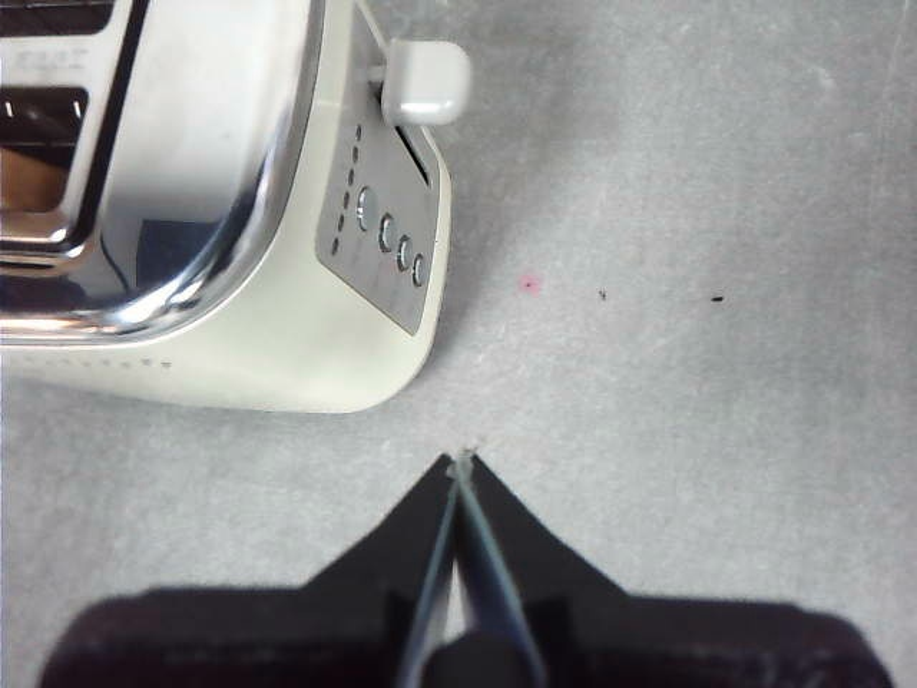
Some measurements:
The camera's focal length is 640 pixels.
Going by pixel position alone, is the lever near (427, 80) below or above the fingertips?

above

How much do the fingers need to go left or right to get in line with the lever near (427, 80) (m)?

left 0.013 metres

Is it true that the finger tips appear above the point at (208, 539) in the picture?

yes

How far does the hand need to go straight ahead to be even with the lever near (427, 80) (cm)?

about 11.3 centimetres

